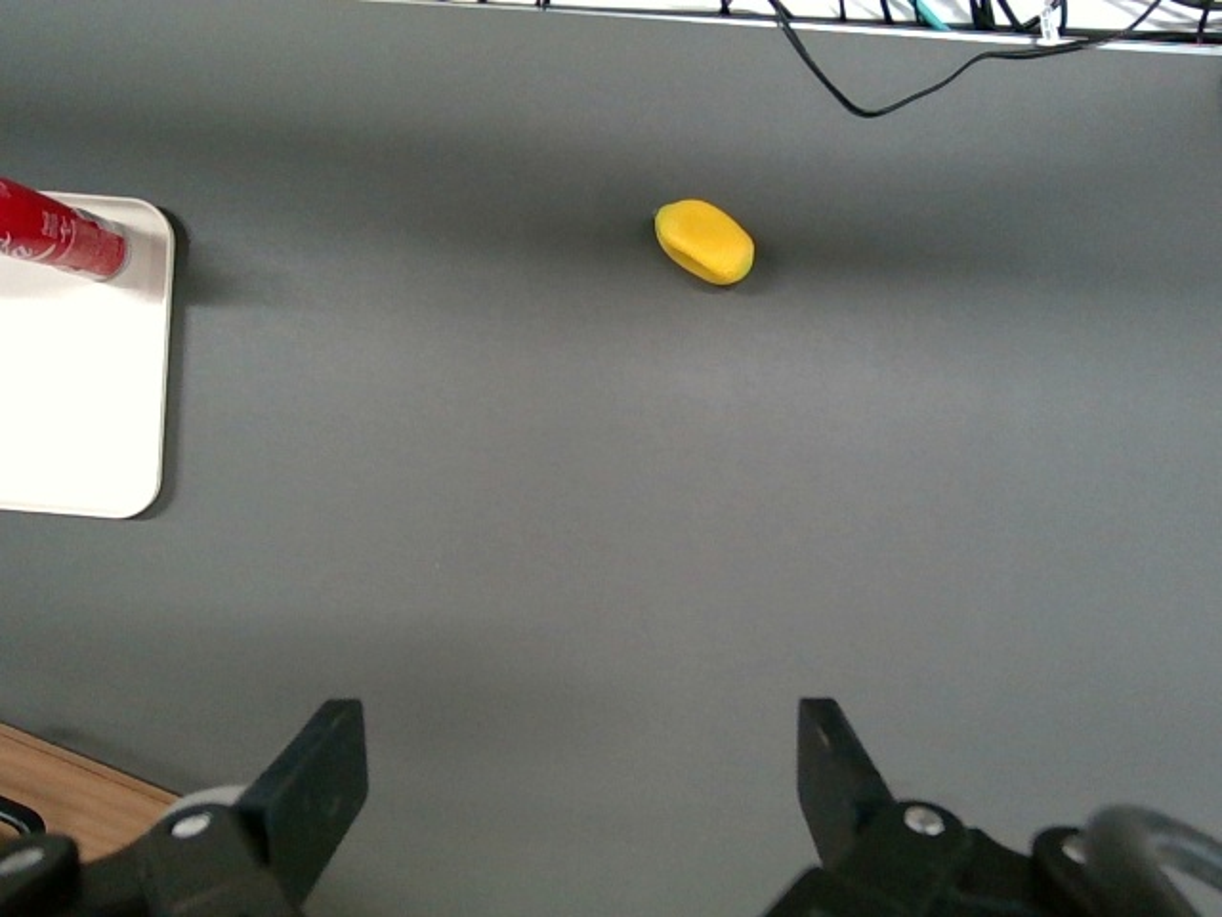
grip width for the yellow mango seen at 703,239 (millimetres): 48
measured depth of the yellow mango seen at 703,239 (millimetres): 559
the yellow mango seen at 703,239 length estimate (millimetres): 80
